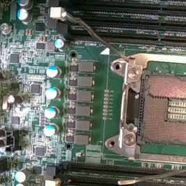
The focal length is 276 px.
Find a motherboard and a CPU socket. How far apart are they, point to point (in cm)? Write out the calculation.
Motherboard: at (109, 103), depth ≈ 20.1 cm
CPU socket: at (178, 106), depth ≈ 19.9 cm
Offset across the image ≈ 5.0 cm
Depth offset = 20.1 − 19.9 = 0.2 cm
Total distance = √(offset across the image² + depth offset²) = √(5.0² + 0.2²) = 5.0 cm
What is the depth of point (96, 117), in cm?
20.2
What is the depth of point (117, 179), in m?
0.205
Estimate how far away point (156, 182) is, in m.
0.204
